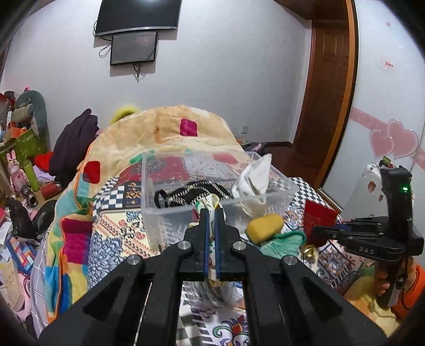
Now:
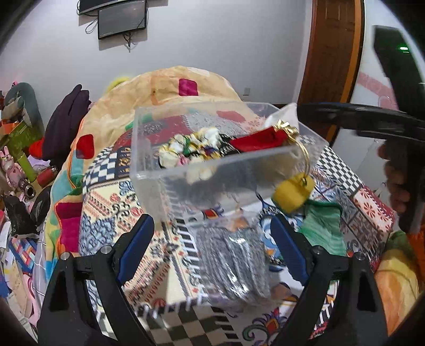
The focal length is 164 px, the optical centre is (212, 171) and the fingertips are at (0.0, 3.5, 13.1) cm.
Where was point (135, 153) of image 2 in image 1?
[143, 192]
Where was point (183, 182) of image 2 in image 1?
[177, 218]
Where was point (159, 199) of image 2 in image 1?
[158, 228]
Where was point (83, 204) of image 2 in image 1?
[94, 224]
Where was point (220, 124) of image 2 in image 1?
[214, 167]
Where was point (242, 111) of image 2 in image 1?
[235, 154]
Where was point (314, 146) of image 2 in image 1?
[289, 190]
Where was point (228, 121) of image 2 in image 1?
[221, 164]
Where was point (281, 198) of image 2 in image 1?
[251, 233]
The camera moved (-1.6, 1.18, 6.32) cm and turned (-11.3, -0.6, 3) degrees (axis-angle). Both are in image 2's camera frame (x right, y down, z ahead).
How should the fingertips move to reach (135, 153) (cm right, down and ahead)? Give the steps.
In image 1: (143, 192)
Lens distortion: too large to triangulate
Depth by eye ≈ 13.4 cm
Right of the camera ≈ -6.9 cm
Down from the camera ≈ -1.6 cm
Offset = (right, down, depth) - fingertips = (-6.9, -1.6, 13.4) - (0.0, 3.5, 13.1) = (-6.9, -5.1, 0.3) cm
Would the fingertips close on that exact spot? no
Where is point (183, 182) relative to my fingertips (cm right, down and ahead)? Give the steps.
In image 1: (177, 218)
Lens distortion: small
Corrected for the turn = (177, 218) rotated by (11.3, 0.6, -3) degrees = (182, 186)
Shift in y = 186 - 182 = 4 px, too small to triangulate
Depth by eye ≈ 13.8 cm
Right of the camera = (x - centre x) × depth / focal length = (183 - 212) × 13.8 / 164 = -2.4 cm
Down from the camera = (y - centre y) × depth / focal length = (182 - 171) × 13.8 / 164 = 0.9 cm
Offset = (right, down, depth) - fingertips = (-2.4, 0.9, 13.8) - (0.0, 3.5, 13.1) = (-2.4, -2.6, 0.7) cm
Would the fingertips close on that exact spot? no
